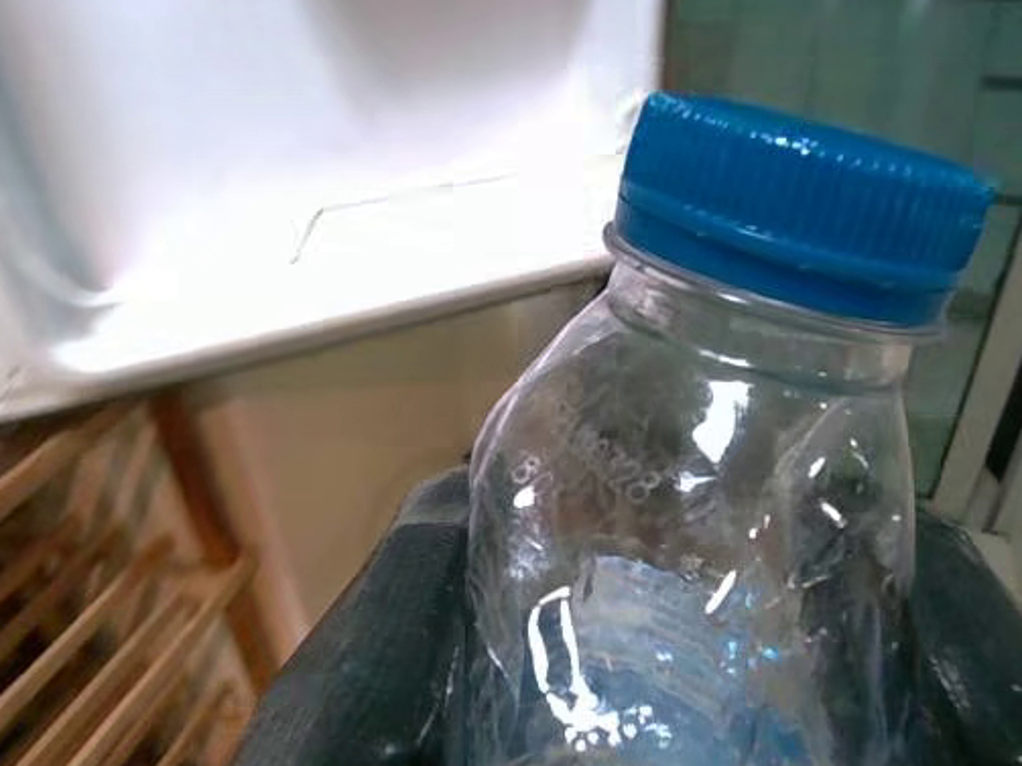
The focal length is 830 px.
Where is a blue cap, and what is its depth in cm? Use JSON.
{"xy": [803, 204], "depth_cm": 6.2}
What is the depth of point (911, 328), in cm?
6.8
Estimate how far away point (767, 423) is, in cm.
7.1
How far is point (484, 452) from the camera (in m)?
0.083
